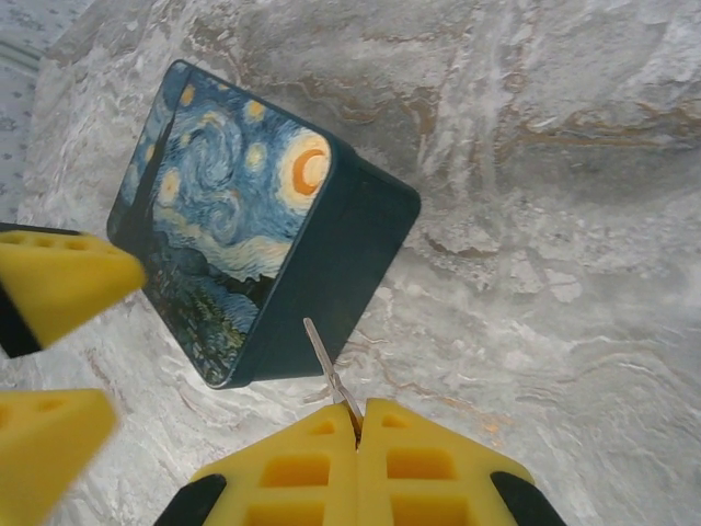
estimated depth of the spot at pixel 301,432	0.077 meters
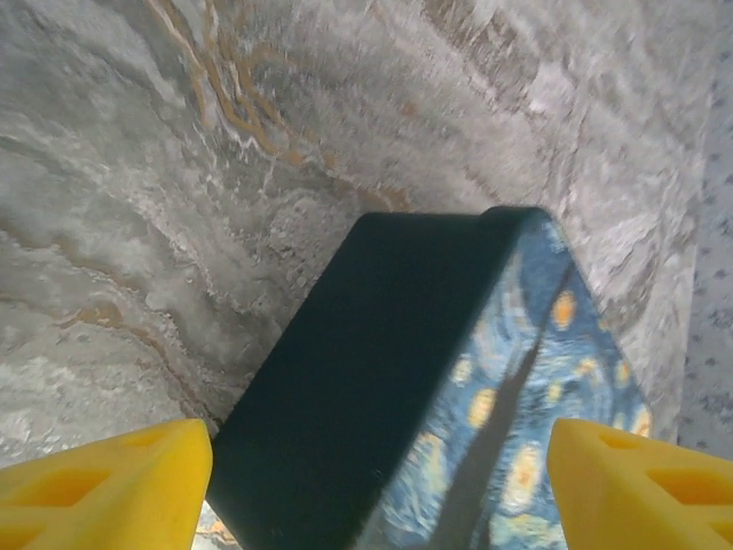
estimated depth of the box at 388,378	0.121 meters
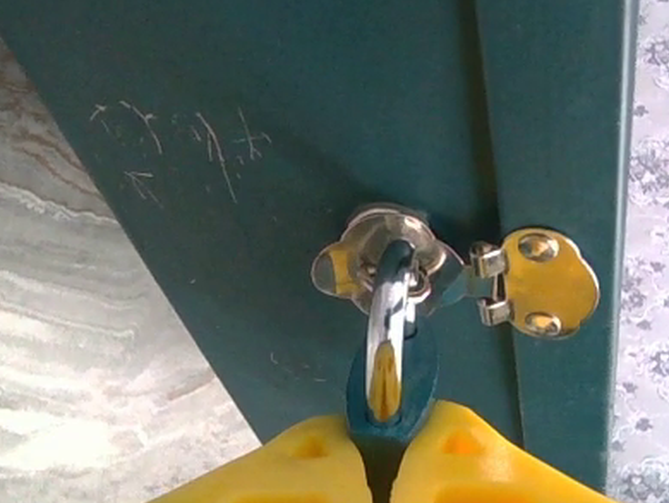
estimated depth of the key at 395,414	0.083 meters
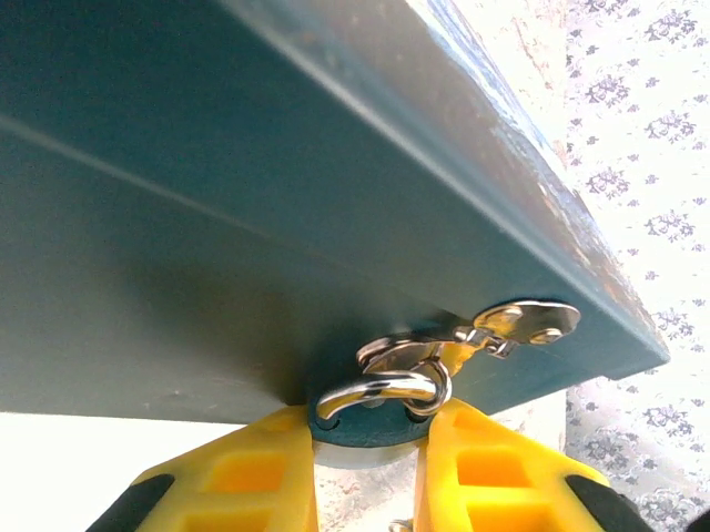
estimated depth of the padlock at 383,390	0.069 meters
